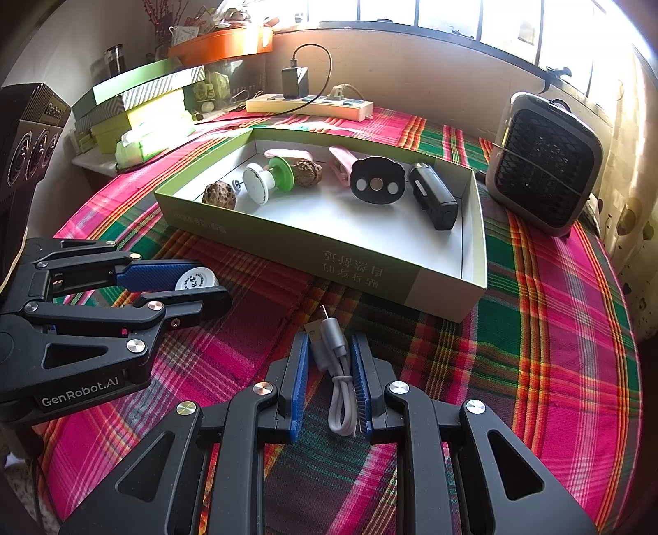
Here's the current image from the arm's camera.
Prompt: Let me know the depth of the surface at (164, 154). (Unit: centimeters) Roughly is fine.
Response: Approx. 31 cm.

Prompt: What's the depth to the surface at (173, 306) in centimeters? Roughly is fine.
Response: Approx. 10 cm.

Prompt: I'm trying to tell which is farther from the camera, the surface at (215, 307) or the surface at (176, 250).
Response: The surface at (176, 250).

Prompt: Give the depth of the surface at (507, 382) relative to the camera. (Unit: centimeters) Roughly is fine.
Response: Approx. 11 cm.

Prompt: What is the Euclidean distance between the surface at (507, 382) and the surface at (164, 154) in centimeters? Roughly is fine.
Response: Approx. 48 cm.

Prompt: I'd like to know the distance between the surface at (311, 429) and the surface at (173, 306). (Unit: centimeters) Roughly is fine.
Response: Approx. 9 cm.

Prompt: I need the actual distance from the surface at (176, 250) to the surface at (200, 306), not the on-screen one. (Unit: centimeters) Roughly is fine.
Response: Approx. 9 cm.

